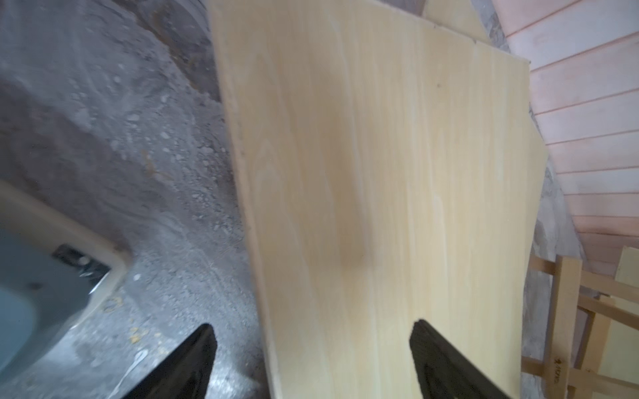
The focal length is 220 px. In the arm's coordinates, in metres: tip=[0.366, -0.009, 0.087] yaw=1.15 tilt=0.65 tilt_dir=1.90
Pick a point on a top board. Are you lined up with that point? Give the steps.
Top board: pixel (378, 119)
Spot straight below the gripper: (307, 323)
Gap right in the image ~ 0.042 m
Gap up in the image ~ 0.091 m
Image right, in the arm's axes = (cos(yaw), sin(yaw)) = (cos(1.15), sin(1.15)) = (0.408, 0.913)
Image up, in the arm's axes = (-sin(yaw), cos(yaw)) = (-0.913, 0.408)
Move = gap right * image right + gap up * image up = 0.042 * (0.408, 0.913) + 0.091 * (-0.913, 0.408) = (-0.066, 0.075) m
New position = tip + move = (0.366, -0.009) + (-0.066, 0.075) = (0.300, 0.066) m
Length of the move = sqrt((-0.066)**2 + 0.075**2) = 0.100 m
Lined up (within 0.02 m)? 0.100 >= 0.02, so no
